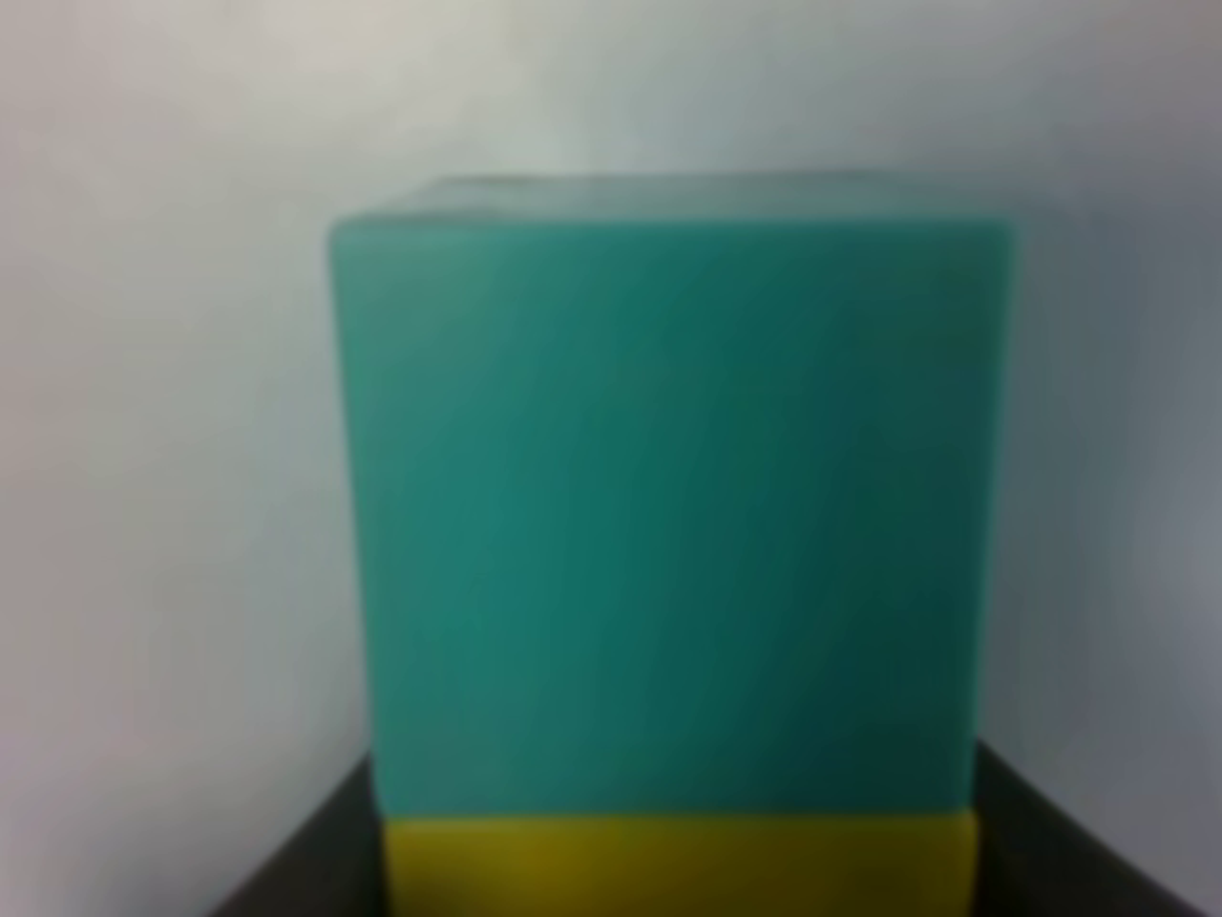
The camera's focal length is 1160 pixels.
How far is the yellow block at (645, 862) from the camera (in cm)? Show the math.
True size ≈ 4.7 cm
Edges: (386, 862), (974, 862)
Size in pixels = 974 − 386 = 588 px
Depth = focal length × true size ÷ size in pixels = 1160 × 4.7 ÷ 588 = 9.3 cm
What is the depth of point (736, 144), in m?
0.101
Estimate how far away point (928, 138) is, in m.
0.100
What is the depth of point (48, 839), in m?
0.121
